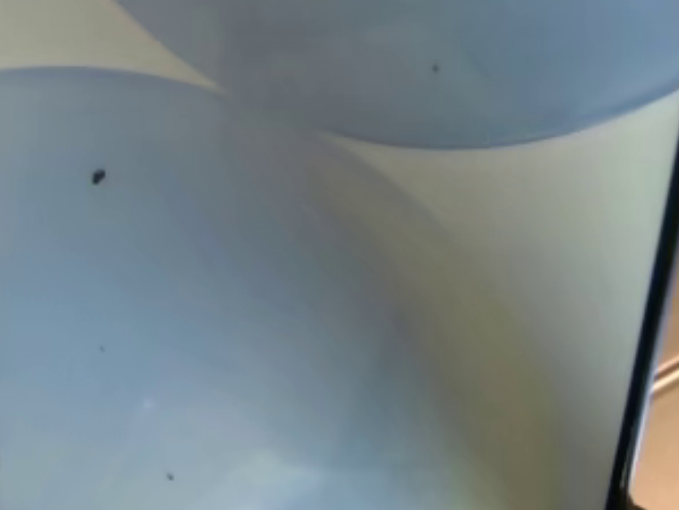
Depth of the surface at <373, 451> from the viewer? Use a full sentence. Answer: Relative to the camera, the surface at <373, 451> sits at a depth of 0.081 meters.
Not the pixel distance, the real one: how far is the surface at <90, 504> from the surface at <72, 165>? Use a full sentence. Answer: A straight line from the surface at <90, 504> to the surface at <72, 165> would be 0.040 meters long.
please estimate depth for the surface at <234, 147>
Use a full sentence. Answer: The distance between the lens and the surface at <234, 147> is 0.069 meters.
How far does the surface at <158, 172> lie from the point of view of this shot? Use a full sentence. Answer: The surface at <158, 172> has a depth from the camera of 0.070 meters.
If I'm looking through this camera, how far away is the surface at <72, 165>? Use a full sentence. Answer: The surface at <72, 165> appears at a camera distance of 0.070 meters.
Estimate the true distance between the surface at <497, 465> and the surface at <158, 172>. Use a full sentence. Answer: In the real scene, the surface at <497, 465> and the surface at <158, 172> are separated by 0.048 meters, point to point.
